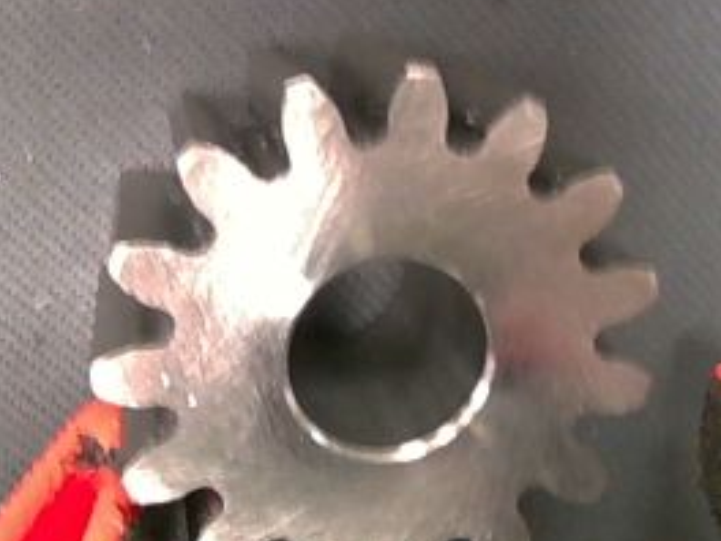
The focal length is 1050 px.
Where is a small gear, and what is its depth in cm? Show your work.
Pixel: (413, 198)
Endpoints: (190, 146), (523, 493)
Span in the image = √((523 − 190)² + (493 − 146)²) = 481 px
Real span ≈ 3.8 cm
Depth = focal length × real span ÷ span in the image = 1050 × 3.8 ÷ 481 = 8.3 cm
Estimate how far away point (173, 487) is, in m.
0.076
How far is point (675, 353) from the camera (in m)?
0.112
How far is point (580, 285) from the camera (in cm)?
7.9
